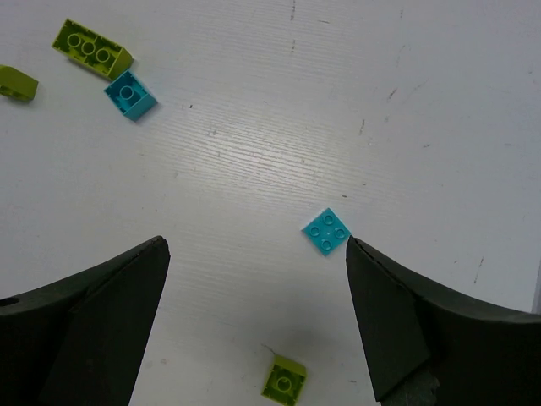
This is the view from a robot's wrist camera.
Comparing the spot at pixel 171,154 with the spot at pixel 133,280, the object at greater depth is the spot at pixel 171,154.
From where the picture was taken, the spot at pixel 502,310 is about seven centimetres away.
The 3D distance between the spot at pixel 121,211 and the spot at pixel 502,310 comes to thirty-two centimetres.
